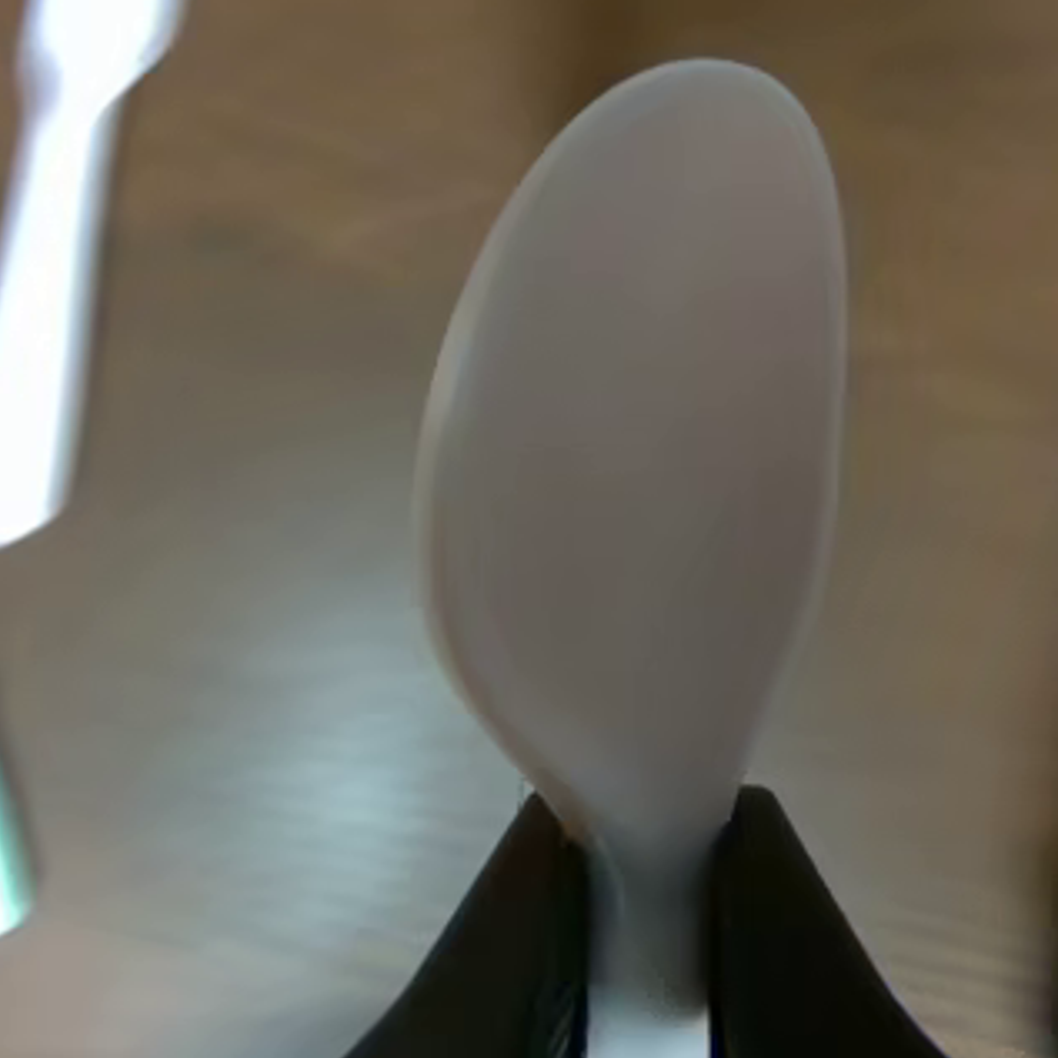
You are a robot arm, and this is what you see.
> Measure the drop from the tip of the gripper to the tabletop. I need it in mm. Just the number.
186
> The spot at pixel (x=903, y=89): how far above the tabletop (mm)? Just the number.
0
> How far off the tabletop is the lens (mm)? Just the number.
277
